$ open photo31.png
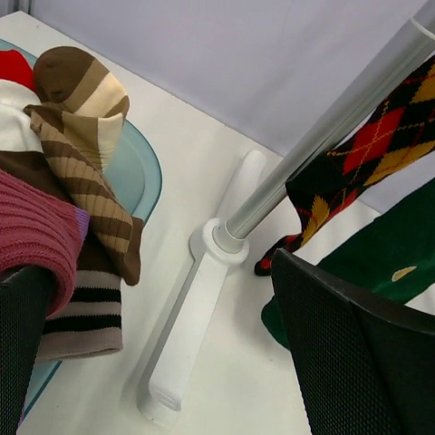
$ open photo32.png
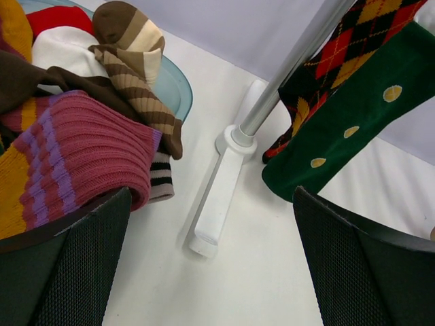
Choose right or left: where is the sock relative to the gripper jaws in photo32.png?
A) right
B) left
B) left
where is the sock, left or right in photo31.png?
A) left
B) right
B) right
